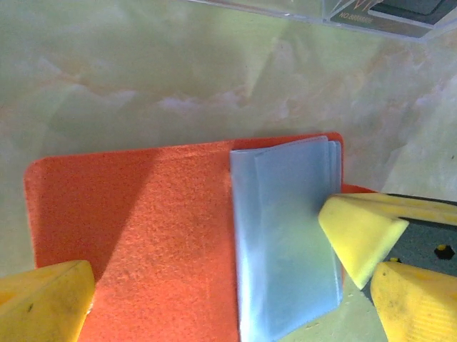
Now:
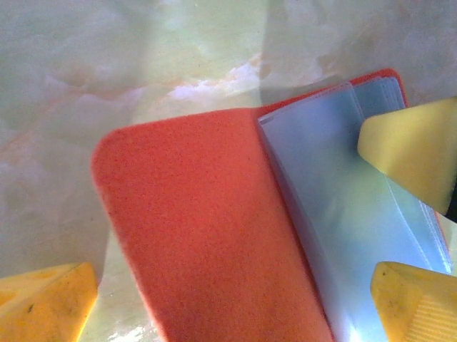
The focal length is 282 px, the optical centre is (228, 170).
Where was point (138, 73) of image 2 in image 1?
[133, 76]
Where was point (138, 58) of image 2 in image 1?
[135, 62]
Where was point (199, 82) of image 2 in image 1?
[187, 98]
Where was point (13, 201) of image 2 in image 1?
out of view
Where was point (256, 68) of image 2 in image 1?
[237, 98]
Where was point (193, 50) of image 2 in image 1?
[187, 68]
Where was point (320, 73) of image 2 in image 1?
[286, 113]
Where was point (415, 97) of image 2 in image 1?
[350, 150]
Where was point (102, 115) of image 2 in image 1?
[89, 108]
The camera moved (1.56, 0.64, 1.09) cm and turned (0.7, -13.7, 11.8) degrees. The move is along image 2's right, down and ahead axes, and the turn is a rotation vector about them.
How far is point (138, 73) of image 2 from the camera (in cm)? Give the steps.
Same point in image 1: (133, 76)
Lens distortion: small
With the camera's turn undone = (133, 76) rotated by (-0.7, 13.7, -11.8) degrees = (188, 98)
Parallax in x = 188 - 138 = 50 px
Pixels from centre = 188 - 228 = -40 px
Depth = (focal length · move right - pixels from centre · move ahead) / parallax = (282 · 1.56 - (-40) · 1.09) / 50 = (439.92 - (-43.6)) / 50 = 483.52 / 50 = 9.7 cm
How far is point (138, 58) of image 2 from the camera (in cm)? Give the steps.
Same point in image 1: (135, 62)
Lens distortion: small
With the camera's turn undone = (135, 62) rotated by (-0.7, 13.7, -11.8) degrees = (187, 85)
Parallax in x = 187 - 138 = 49 px
Pixels from centre = 187 - 228 = -41 px
Depth = (focal length · move right - pixels from centre · move ahead) / parallax = (282 · 1.56 - (-41) · 1.09) / 49 = (439.92 - (-44.69)) / 49 = 484.61 / 49 = 9.9 cm
